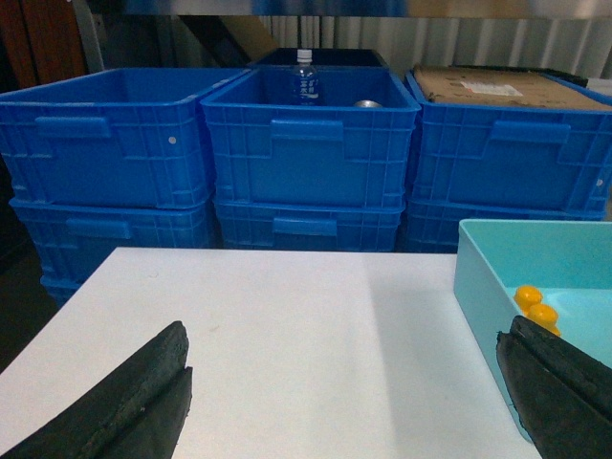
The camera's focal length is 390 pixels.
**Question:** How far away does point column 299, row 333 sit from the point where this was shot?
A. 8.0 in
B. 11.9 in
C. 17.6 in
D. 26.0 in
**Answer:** C.

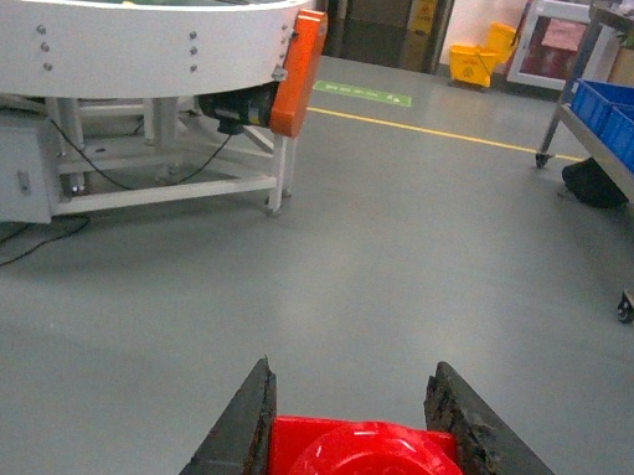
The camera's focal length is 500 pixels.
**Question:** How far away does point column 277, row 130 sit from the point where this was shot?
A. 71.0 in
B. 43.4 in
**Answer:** A.

